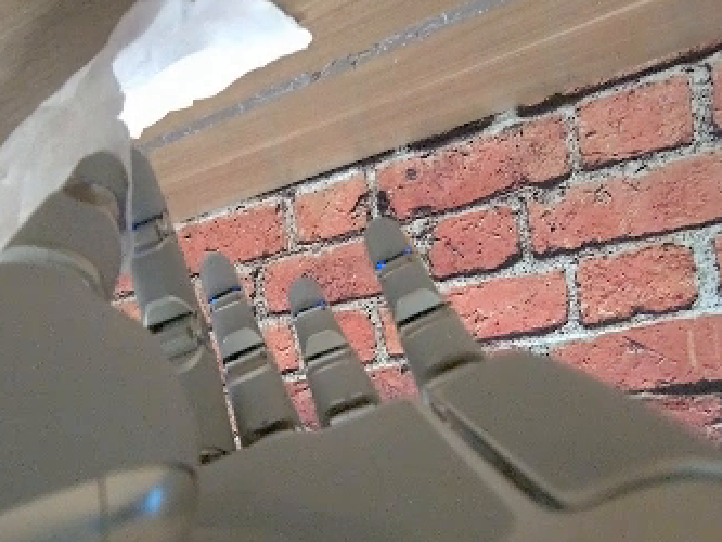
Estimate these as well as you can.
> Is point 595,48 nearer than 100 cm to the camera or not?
Yes.
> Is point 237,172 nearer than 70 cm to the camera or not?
Yes.
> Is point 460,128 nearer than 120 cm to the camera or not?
Yes.
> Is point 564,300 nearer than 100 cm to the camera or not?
Yes.
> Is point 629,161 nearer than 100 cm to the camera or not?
Yes.
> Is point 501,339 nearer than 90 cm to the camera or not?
Yes.
